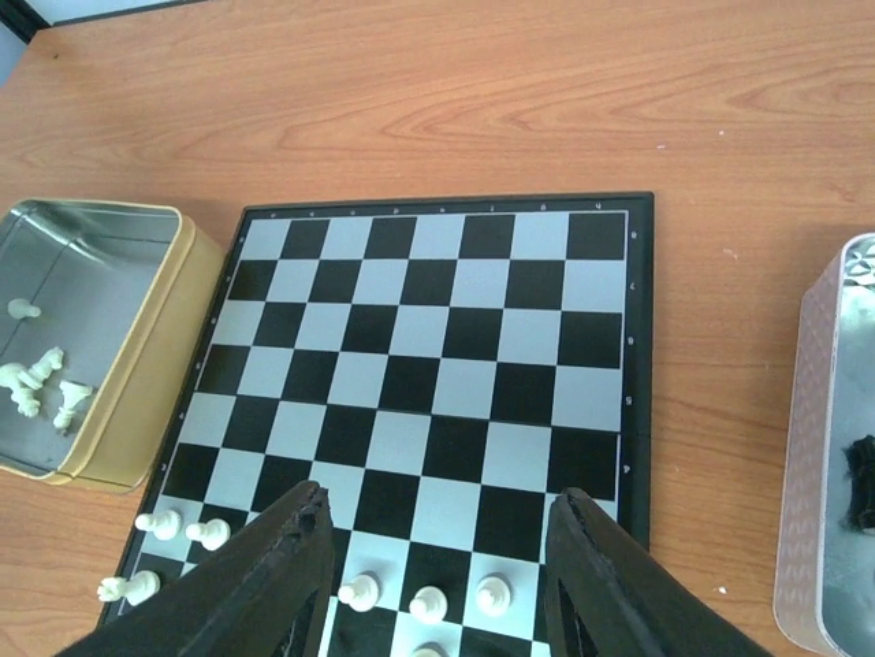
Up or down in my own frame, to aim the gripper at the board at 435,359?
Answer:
Down
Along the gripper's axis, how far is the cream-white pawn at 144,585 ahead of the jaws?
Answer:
0.115 meters
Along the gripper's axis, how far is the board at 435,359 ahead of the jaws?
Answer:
0.187 meters
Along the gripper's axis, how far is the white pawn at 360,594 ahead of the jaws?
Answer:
0.093 meters
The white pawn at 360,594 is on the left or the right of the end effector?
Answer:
Left
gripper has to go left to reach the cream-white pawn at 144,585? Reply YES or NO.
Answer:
YES
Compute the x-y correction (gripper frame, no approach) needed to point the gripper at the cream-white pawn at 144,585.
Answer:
0.160 meters to the left; 0.182 meters down
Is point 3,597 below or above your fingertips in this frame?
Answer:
Below
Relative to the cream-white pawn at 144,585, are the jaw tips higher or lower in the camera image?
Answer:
Higher
